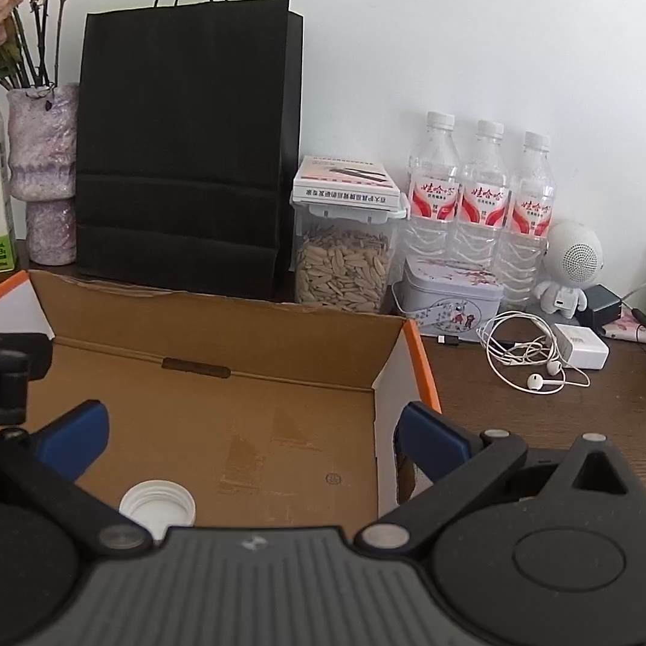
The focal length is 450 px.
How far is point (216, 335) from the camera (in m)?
0.352
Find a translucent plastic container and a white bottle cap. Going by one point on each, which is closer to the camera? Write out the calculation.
Translucent plastic container: at (344, 245), depth ~ 45.0 cm
White bottle cap: at (156, 504), depth ~ 22.2 cm
Comparison: 22.2 < 45.0
Closer to the camera: white bottle cap
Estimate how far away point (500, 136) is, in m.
0.436
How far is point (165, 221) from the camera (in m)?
0.492
